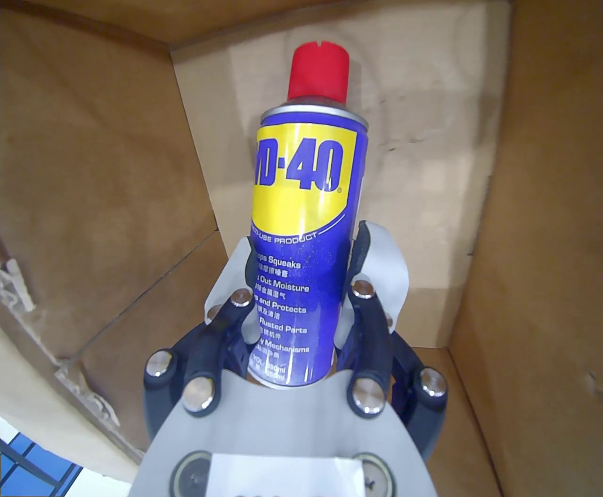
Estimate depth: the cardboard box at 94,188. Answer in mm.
around 105 mm
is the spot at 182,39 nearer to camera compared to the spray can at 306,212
no
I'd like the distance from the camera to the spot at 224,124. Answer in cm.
around 17 cm
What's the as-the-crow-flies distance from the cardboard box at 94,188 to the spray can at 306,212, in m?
around 0.10 m
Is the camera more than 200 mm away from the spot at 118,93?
no
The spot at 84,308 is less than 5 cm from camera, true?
no
